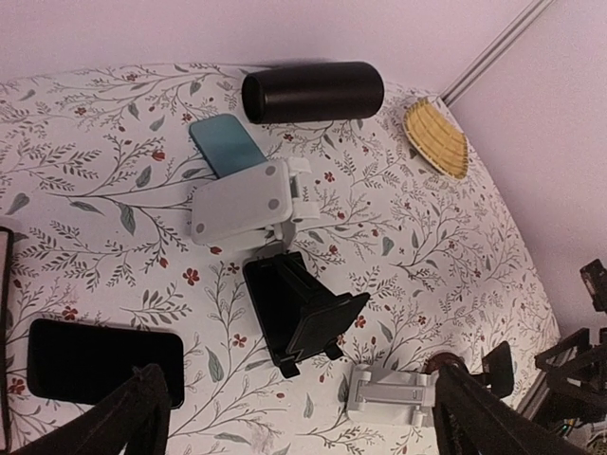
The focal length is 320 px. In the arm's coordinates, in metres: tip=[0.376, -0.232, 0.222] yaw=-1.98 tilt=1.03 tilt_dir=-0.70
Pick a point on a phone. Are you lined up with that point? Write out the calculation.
Phone: pixel (222, 139)
Where the gripper would land if it went straight down: (201, 385)
Offset right in the image ≈ -0.011 m (measured parallel to the ground, though from here the point appears right of the landing spot)
Offset up in the image ≈ 0.283 m
Image right, in the arm's axes = (cos(yaw), sin(yaw)) = (cos(-1.98), sin(-1.98)) = (-0.398, -0.917)
Image up, in the arm's axes = (-sin(yaw), cos(yaw)) = (0.917, -0.398)
Move = offset right · image right + offset up · image up = -0.011 · (-0.398, -0.917) + 0.283 · (0.917, -0.398) = (0.264, -0.103) m
New position = tip + move = (0.376, -0.232) + (0.264, -0.103) = (0.640, -0.335) m
Length of the move = √(0.264² + (-0.103)²) = 0.283 m
Lined up (within 0.02 m)? 0.283 ≥ 0.02, so no
